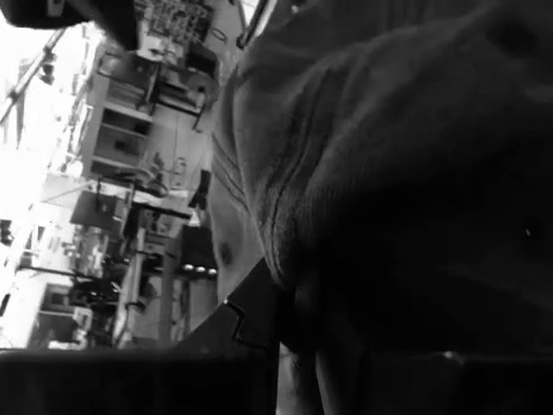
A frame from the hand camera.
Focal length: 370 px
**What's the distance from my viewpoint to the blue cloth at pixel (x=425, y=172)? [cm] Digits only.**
8

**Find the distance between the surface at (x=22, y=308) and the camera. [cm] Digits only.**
362

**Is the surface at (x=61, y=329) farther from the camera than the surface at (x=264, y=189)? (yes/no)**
yes

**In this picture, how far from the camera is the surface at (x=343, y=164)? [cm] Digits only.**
8

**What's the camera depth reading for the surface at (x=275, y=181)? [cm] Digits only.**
9

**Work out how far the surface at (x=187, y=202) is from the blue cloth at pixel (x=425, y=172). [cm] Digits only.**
483

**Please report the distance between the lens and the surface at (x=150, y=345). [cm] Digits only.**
313

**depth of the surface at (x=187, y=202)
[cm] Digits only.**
476

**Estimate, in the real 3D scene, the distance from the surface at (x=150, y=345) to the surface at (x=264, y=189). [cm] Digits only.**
343

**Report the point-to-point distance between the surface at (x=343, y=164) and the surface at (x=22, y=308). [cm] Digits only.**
449

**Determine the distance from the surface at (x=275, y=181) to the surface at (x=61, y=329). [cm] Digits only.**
439

